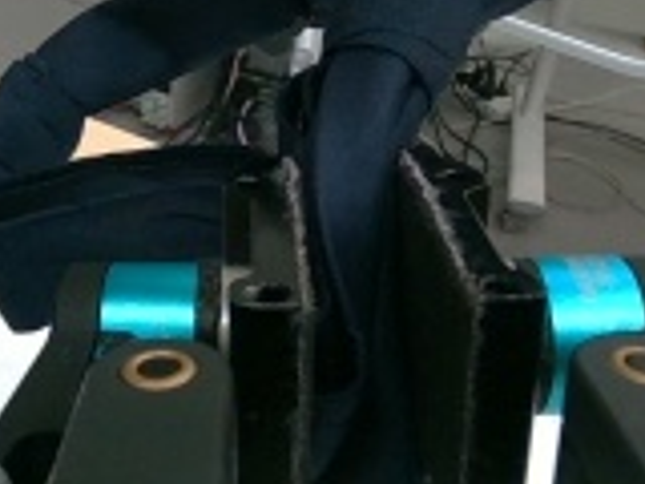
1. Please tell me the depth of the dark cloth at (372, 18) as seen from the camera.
11.4cm.
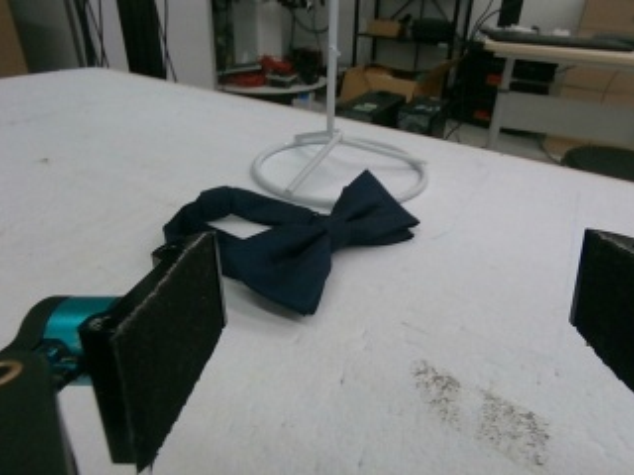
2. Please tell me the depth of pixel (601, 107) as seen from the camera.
159.2cm.
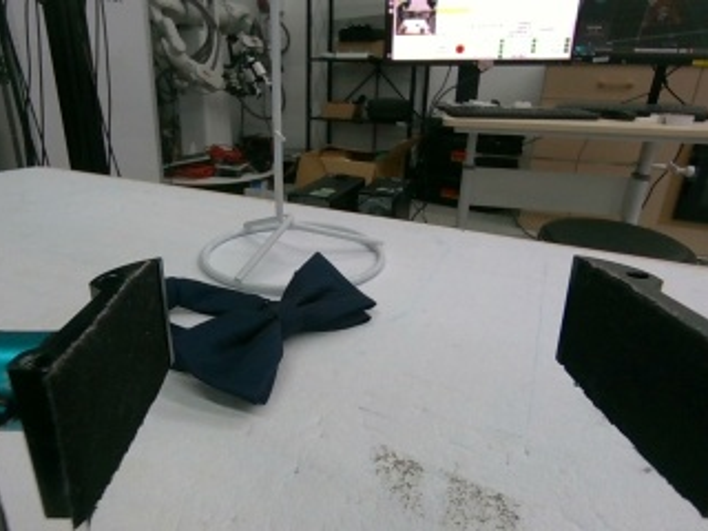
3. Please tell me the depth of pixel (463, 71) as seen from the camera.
177.4cm.
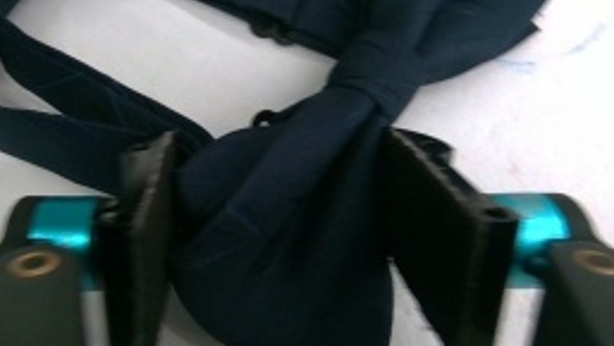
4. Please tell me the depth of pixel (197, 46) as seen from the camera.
12.1cm.
